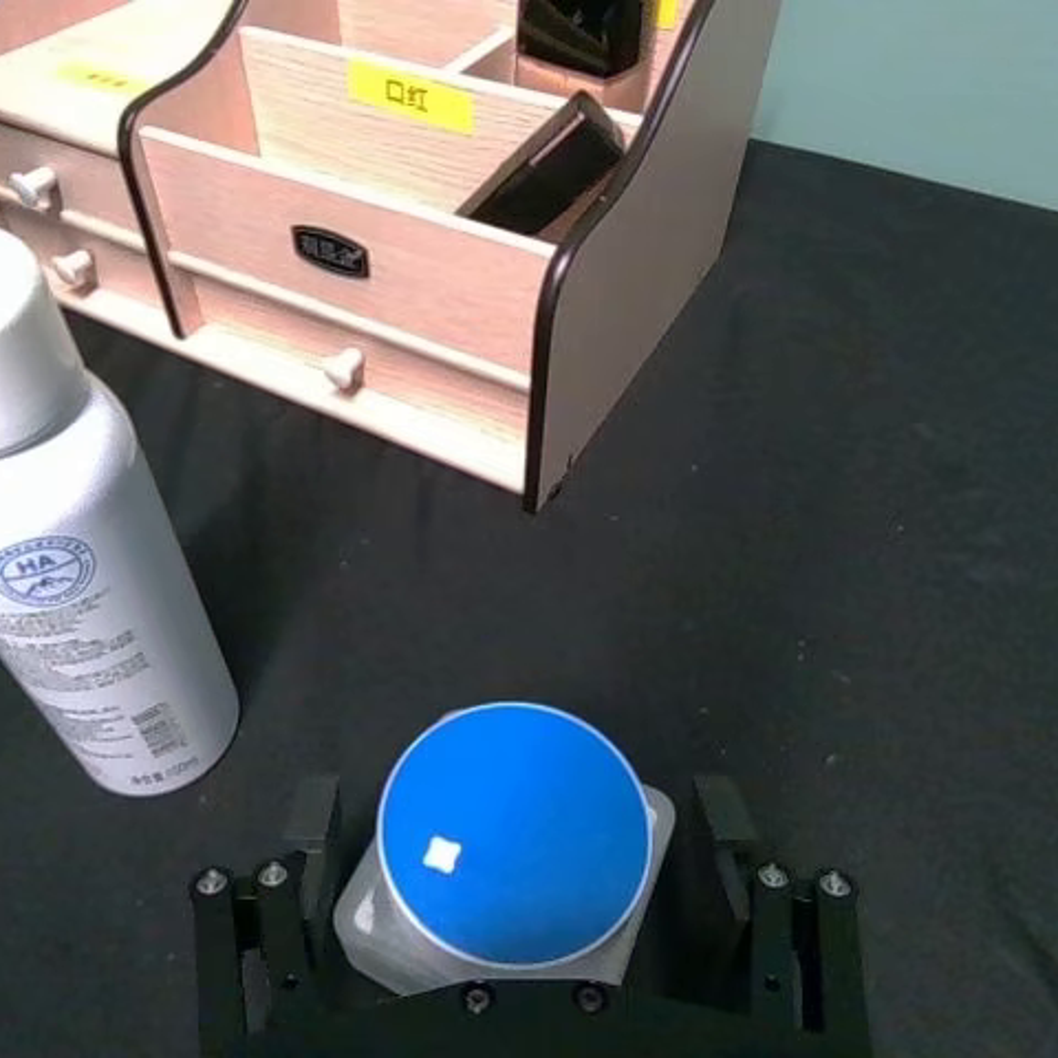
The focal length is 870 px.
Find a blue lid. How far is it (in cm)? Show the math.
Location: (565, 849)
Endpoints: (380, 834), (649, 834)
Span in pixels = 649 − 380 = 269 px
Physical span ≈ 4.6 cm
Depth = focal length × physical span / span in pixels = 870 × 4.6 / 269 = 14.9 cm
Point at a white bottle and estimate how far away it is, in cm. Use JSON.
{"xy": [18, 479], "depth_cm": 15.0}
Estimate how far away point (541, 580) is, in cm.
27.9
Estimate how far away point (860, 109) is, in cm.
45.9
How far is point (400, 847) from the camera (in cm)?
14.7
